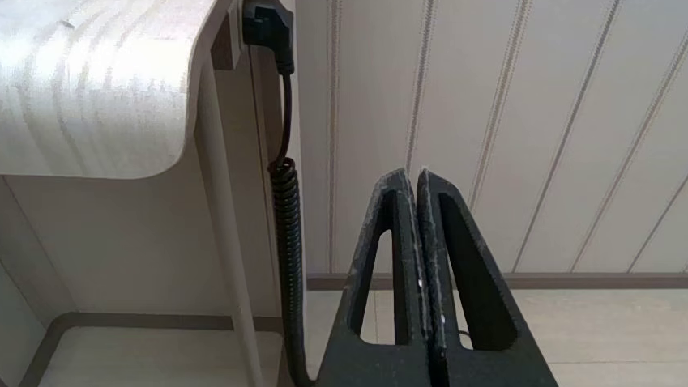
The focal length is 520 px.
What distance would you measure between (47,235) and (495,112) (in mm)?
708

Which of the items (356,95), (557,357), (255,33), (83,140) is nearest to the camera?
(83,140)

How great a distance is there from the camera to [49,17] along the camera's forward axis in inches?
11.48

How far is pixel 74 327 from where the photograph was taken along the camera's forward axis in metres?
0.976

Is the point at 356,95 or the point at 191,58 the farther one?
the point at 356,95

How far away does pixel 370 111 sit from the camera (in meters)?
0.769

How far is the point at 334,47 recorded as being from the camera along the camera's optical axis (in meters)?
0.702

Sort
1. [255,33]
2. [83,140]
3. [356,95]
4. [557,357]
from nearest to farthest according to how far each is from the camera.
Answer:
1. [83,140]
2. [255,33]
3. [356,95]
4. [557,357]

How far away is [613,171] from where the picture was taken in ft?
2.762

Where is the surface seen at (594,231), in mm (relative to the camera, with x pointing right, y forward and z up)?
(464, 942, -71)

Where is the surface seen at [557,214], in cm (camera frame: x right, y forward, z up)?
(38.2, 91.1, -3.8)

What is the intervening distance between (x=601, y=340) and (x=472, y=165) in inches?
16.91

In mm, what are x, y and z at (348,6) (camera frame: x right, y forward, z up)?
(6, 663, 235)

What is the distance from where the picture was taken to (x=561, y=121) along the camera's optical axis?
77.6cm

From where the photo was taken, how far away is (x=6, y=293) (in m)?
0.846

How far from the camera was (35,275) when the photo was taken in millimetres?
886

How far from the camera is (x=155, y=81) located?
0.904 ft

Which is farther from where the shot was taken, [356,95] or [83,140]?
[356,95]

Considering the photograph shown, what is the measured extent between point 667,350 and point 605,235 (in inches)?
9.28

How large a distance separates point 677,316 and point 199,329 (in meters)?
0.905

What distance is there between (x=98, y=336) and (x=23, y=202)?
313mm

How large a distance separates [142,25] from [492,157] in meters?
0.637

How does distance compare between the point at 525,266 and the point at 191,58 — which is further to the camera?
the point at 525,266
